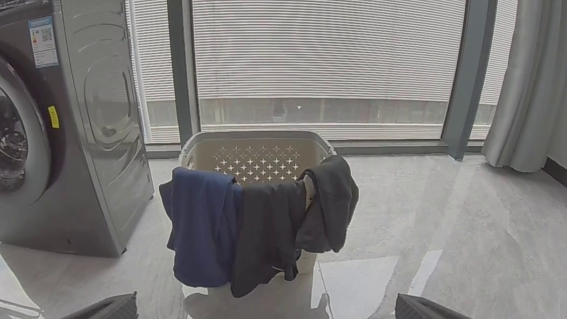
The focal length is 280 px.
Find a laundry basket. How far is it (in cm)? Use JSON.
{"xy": [249, 155], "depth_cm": 84.0}
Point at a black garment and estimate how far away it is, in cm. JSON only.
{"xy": [324, 227], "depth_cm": 59.2}
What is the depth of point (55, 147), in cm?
60.7
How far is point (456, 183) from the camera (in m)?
1.184
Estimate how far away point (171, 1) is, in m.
1.018
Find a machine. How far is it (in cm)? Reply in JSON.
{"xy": [27, 58], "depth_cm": 50.4}
